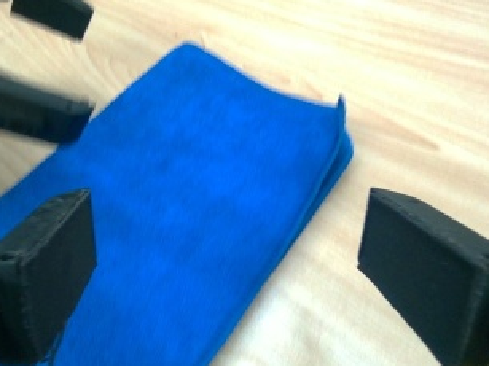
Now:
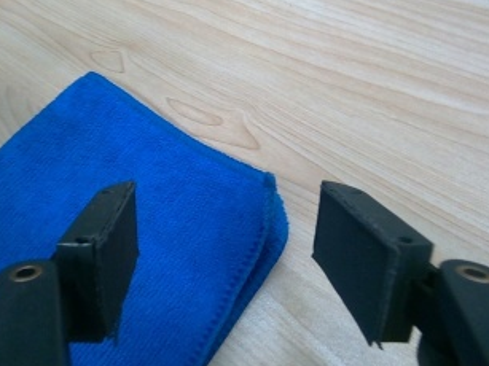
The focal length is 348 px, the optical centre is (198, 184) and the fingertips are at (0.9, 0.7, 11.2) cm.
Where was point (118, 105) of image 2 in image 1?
[206, 68]
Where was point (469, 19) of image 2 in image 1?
out of view
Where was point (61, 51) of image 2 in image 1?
[151, 34]
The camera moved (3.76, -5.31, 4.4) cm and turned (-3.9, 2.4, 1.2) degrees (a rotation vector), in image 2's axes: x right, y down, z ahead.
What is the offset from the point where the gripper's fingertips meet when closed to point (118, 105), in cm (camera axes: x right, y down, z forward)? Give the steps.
Same point in image 1: (206, 68)
Lens distortion: small
With the camera's turn undone = (206, 68) rotated by (3.9, -2.4, -1.2) degrees = (189, 41)
Shift in x = 189 - 118 = 71 px
Pixels from centre = 189 - 198 = -9 px
Depth = (focal length * move right - pixels from centre * move ahead) / shift = (348 * 3.76 - (-9) * 4.4) / 71 = (1308.48 - (-39.6)) / 71 = 1348.08 / 71 = 19.0 cm
Right of the camera = (x - centre x) * depth / focal length = (118 - 198) * 19.0 / 348 = -4.4 cm
Down from the camera = (y - centre y) * depth / focal length = (105 - 184) * 19.0 / 348 = -4.3 cm
Offset = (right, down, depth) - fingertips = (-4.4, -4.3, 19.0) - (0.9, 0.7, 11.2) = (-5.3, -5.0, 7.8) cm
If I closed now, would that point be between the fingertips? no
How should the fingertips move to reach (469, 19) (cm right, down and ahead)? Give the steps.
Same point in image 1: out of view, so can't triangulate
Depth by eye: about 20.6 cm
Right of the camera: about 16.2 cm
Down from the camera: about -9.9 cm
Offset = (right, down, depth) - fingertips = (16.2, -9.9, 20.6) - (0.9, 0.7, 11.2) = (15.3, -10.6, 9.4) cm
If I closed now, would that point be between the fingertips? no
